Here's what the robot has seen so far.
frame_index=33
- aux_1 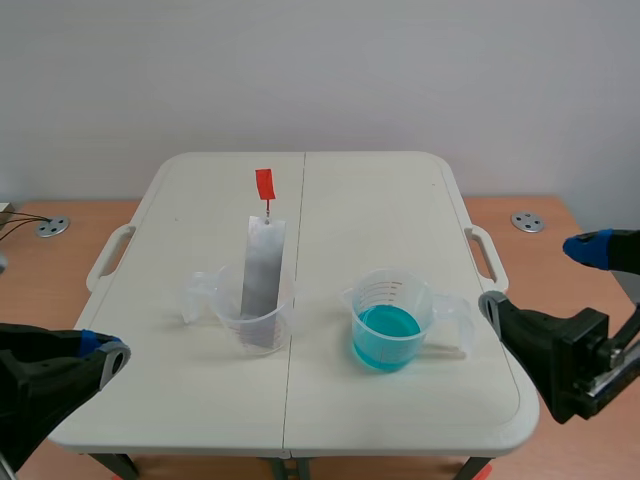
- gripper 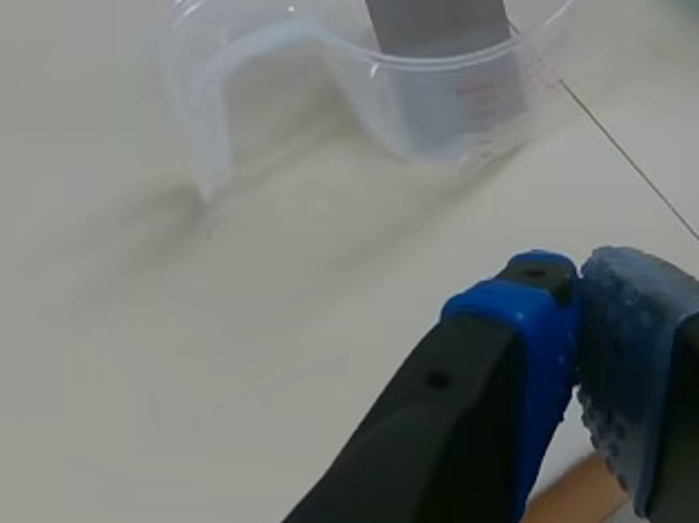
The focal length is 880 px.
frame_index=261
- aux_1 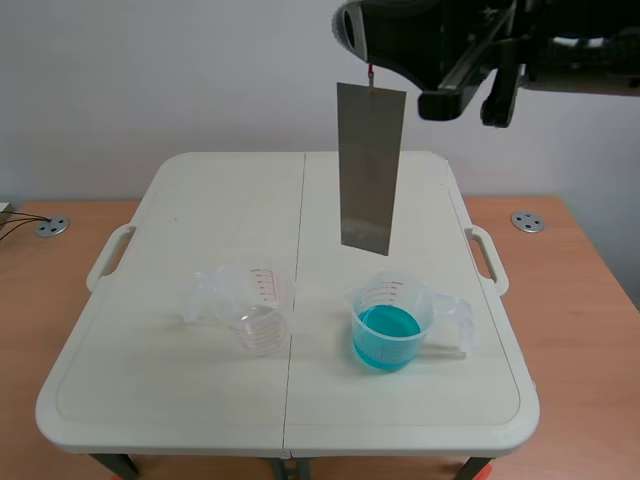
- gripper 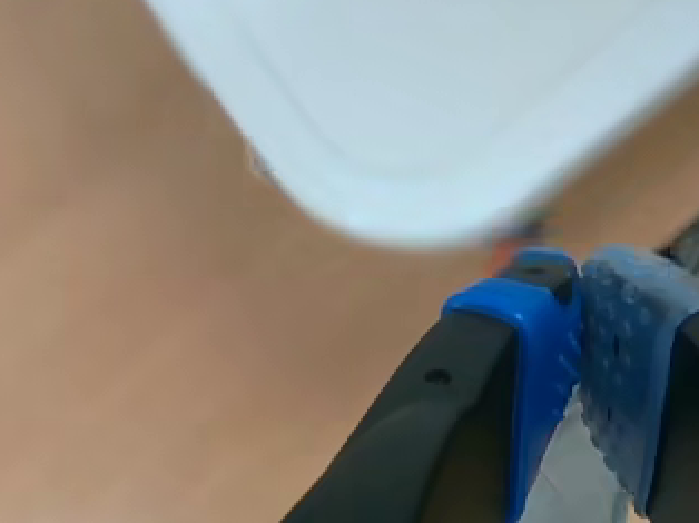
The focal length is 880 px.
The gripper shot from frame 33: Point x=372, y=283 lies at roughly 30.1 cm from the camera.
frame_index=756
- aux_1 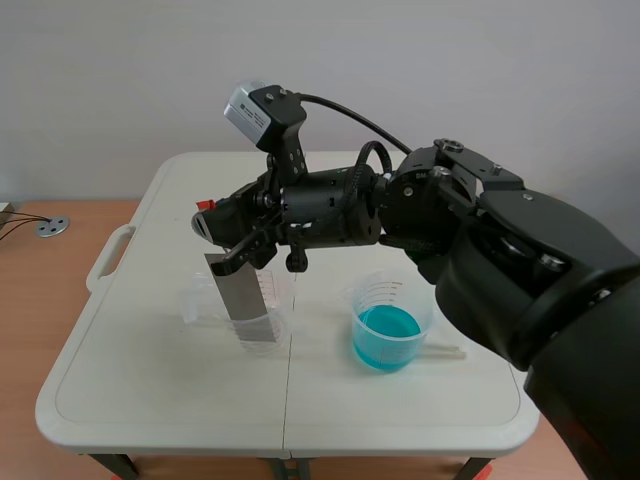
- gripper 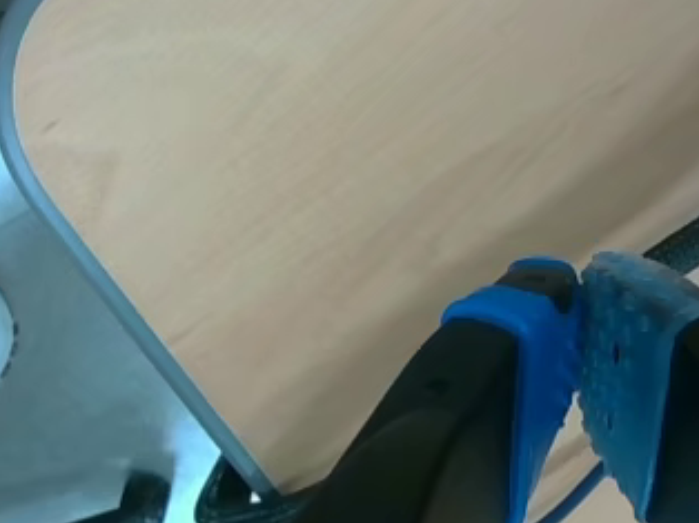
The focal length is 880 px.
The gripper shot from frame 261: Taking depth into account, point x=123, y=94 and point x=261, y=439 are 23.6 cm apart.
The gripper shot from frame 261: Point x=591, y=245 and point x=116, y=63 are 32.5 cm apart.
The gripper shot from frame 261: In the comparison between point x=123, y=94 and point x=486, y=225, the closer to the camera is point x=486, y=225.
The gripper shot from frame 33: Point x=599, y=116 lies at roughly 31.4 cm from the camera.
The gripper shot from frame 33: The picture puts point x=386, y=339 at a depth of 29.3 cm.
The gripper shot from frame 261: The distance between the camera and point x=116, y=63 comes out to 59.0 cm.
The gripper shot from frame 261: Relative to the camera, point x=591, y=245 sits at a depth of 47.6 cm.
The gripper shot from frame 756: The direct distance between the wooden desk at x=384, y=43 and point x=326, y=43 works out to 1.7 cm.
